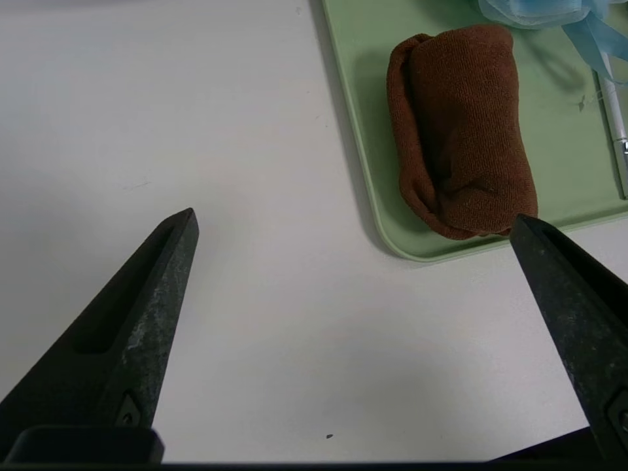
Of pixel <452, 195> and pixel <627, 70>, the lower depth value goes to pixel <452, 195>.
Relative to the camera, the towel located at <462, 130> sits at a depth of 24.3 cm.
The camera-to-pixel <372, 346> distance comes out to 28.4 cm.
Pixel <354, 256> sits 29.0 cm from the camera.
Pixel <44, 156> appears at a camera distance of 27.1 cm.
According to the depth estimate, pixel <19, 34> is 27.9 cm from the camera.
